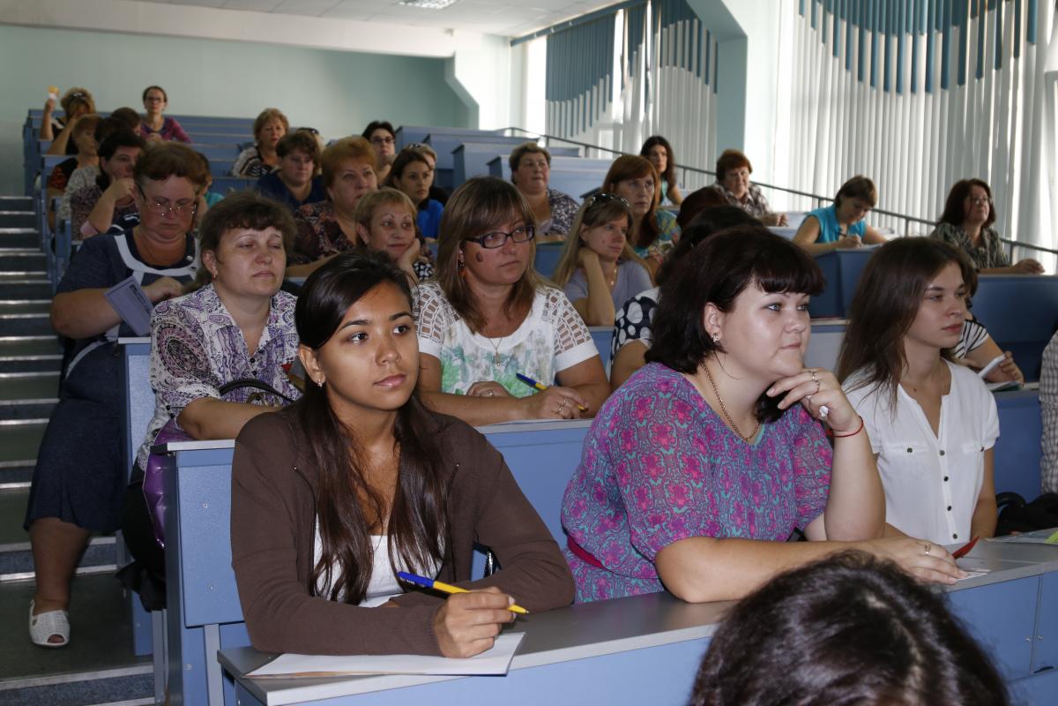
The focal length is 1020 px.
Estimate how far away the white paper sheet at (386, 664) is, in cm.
114.2
